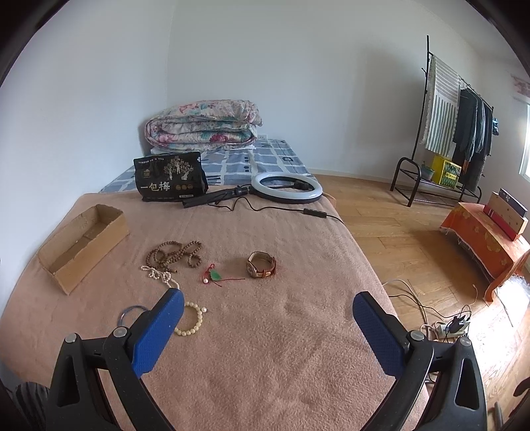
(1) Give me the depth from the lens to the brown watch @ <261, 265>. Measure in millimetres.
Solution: 404 millimetres
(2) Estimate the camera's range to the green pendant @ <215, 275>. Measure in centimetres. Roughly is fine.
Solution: 37 centimetres
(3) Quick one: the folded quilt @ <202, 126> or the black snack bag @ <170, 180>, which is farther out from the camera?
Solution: The folded quilt
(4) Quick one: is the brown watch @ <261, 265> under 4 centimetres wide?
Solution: Nope
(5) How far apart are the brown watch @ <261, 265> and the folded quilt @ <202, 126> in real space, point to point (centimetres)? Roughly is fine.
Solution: 106 centimetres
